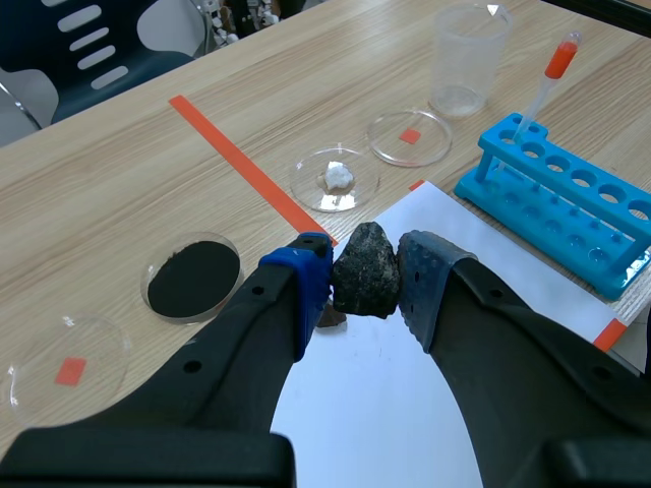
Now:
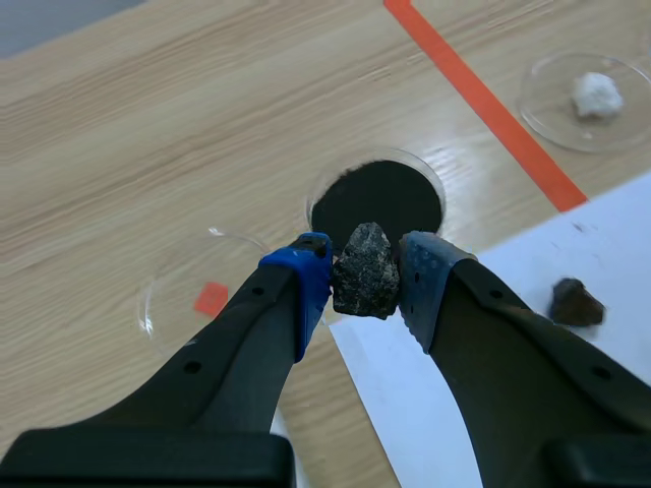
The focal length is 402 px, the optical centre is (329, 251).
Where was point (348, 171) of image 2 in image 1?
[174, 254]
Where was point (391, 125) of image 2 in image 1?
[204, 216]
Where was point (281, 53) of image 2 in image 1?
[120, 175]
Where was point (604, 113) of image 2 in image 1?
[342, 185]
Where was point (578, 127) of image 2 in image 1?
[329, 196]
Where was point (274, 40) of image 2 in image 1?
[114, 166]
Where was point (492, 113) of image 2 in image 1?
[274, 196]
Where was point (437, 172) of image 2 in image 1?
[237, 245]
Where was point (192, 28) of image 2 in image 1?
[45, 164]
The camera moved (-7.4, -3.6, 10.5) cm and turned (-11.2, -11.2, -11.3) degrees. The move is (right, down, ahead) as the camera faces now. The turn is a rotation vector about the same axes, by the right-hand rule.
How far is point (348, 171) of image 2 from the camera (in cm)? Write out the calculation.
In image 1: (174, 254)
Lens distortion: small
With the camera's turn undone = (174, 254) rotated by (11.2, 11.2, 11.3) degrees = (266, 154)
Shift in x = 266 − 348 = -82 px
Pixels from centre = 266 − 329 = -63 px
Depth = (focal length × move right − pixels from centre × move ahead) / shift = (402 × (-7.4) − (-63) × 10.5) / (-82) = (-2974.8 − (-661.5)) / (-82) = -2313.3 / (-82) = 28.2 cm
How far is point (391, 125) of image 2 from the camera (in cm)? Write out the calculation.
In image 1: (204, 216)
Lens distortion: small
With the camera's turn undone = (204, 216) rotated by (11.2, 11.2, 11.3) degrees = (300, 121)
Shift in x = 300 − 391 = -91 px
Pixels from centre = 300 − 329 = -29 px
Depth = (focal length × move right − pixels from centre × move ahead) / shift = (402 × (-7.4) − (-29) × 10.5) / (-91) = (-2974.8 − (-304.5)) / (-91) = -2670.3 / (-91) = 29.3 cm
